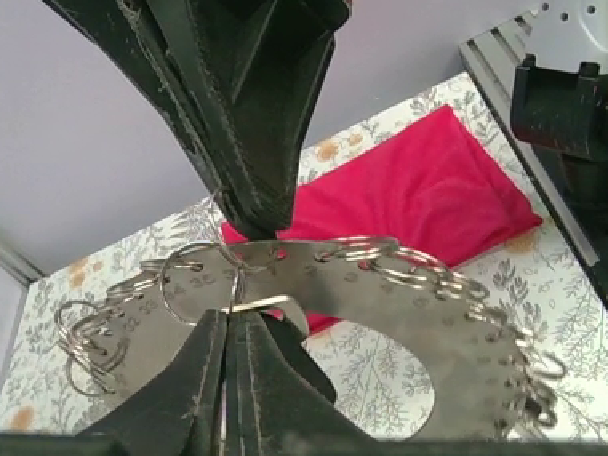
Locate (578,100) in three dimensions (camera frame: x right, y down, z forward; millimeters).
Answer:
(195, -91, 466)

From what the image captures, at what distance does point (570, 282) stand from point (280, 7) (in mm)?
425

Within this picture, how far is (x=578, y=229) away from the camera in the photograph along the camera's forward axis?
56.0cm

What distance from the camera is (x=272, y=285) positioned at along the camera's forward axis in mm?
172

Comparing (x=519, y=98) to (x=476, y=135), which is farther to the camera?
(x=476, y=135)

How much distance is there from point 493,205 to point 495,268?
0.206ft

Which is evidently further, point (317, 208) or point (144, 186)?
point (144, 186)

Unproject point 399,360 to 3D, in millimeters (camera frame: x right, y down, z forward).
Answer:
(83, 117, 557)

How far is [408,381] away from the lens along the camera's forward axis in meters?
0.540

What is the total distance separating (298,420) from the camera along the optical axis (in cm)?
8.2

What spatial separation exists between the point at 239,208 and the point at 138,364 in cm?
7.1

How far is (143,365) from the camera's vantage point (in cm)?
19.4

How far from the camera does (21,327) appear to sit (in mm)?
875

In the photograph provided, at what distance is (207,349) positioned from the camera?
0.369 ft

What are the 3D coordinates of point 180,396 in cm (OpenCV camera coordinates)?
(-1.8, 2.5, 9.0)

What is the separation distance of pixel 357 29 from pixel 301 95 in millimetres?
635

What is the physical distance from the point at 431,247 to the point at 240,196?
46.9 centimetres

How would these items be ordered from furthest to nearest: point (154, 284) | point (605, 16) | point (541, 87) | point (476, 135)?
1. point (476, 135)
2. point (541, 87)
3. point (605, 16)
4. point (154, 284)

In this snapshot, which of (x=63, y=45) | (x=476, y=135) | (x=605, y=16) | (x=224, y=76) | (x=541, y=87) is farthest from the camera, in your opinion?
(x=63, y=45)

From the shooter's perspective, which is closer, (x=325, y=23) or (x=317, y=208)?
(x=325, y=23)

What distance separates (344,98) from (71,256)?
50.0 centimetres

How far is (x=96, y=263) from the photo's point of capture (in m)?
0.891

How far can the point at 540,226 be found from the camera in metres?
0.584
